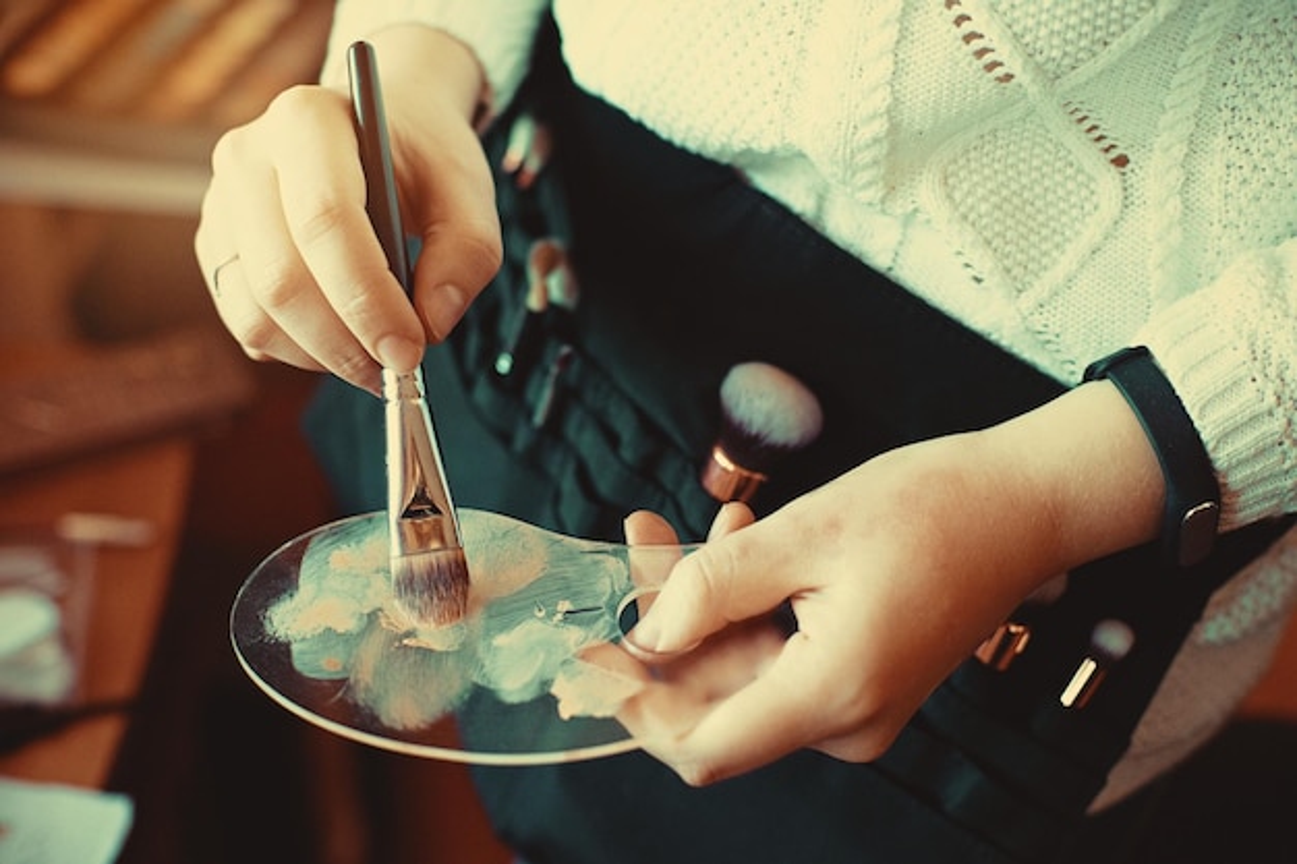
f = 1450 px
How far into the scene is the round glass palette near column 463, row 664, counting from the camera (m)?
0.404m.
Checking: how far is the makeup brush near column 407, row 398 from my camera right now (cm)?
41.8cm.
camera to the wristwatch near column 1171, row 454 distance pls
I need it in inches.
15.6in.
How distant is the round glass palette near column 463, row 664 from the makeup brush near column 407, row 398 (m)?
0.078m.
